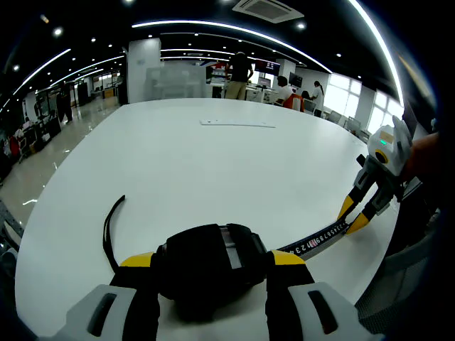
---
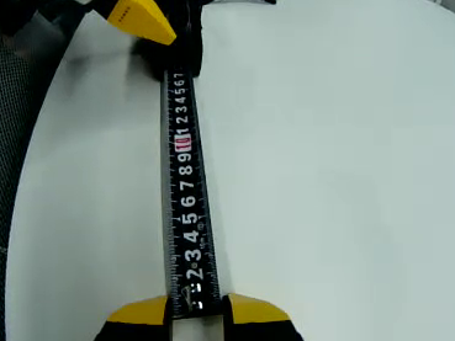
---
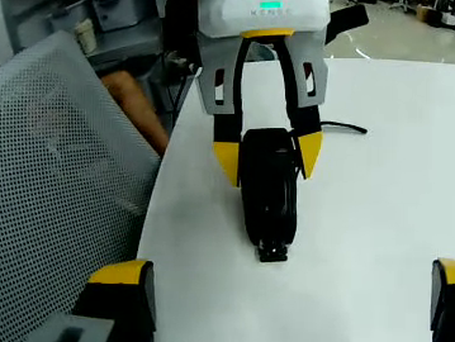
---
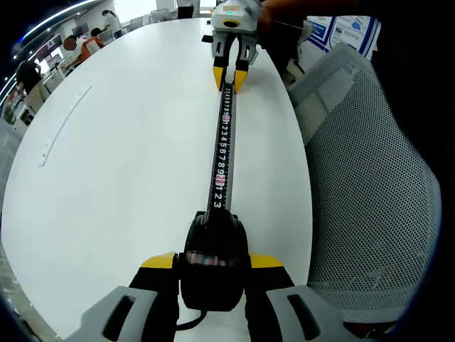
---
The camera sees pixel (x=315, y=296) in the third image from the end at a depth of 0.127 m.
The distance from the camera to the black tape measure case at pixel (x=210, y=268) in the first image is 0.078 m.
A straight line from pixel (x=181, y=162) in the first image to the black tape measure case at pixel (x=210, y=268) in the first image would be 0.236 m long.
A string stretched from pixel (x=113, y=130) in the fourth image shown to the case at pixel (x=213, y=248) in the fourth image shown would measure 0.280 m.
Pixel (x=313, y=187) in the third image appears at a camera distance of 0.272 m.
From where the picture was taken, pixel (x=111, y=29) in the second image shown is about 0.262 m away.
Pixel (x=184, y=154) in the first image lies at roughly 0.308 m from the camera.
